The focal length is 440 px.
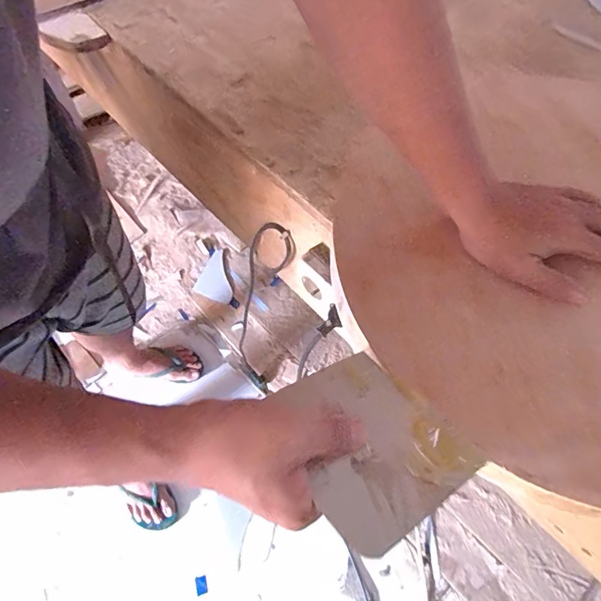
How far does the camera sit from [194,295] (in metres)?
1.331

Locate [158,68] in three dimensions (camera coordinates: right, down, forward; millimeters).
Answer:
(-199, -325, 626)

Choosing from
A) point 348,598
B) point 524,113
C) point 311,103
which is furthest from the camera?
point 348,598

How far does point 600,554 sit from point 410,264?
0.403m

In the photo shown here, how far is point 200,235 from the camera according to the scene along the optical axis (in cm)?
142.0

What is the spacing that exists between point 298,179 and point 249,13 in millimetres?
358

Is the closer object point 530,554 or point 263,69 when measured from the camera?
point 263,69

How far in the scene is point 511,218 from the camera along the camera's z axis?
1.330 ft

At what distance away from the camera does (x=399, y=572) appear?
0.993 m

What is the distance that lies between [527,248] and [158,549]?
1032 millimetres

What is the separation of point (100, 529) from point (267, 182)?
3.110ft

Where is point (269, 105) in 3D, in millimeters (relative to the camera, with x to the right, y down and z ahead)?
(-42, -261, 595)

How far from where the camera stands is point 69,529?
1046 mm

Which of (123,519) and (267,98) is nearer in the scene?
(267,98)

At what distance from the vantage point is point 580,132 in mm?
504

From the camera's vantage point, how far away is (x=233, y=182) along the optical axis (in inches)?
25.23

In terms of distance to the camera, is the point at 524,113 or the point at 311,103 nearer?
the point at 524,113

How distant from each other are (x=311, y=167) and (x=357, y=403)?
0.323 meters

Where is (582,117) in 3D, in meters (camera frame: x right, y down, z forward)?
(0.335, -0.217, 0.516)

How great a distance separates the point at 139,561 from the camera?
100.9 cm

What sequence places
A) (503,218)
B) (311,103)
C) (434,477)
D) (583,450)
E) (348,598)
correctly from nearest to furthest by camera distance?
(434,477)
(583,450)
(503,218)
(311,103)
(348,598)

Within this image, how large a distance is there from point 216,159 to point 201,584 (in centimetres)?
92.1

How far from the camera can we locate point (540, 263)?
1.292 feet
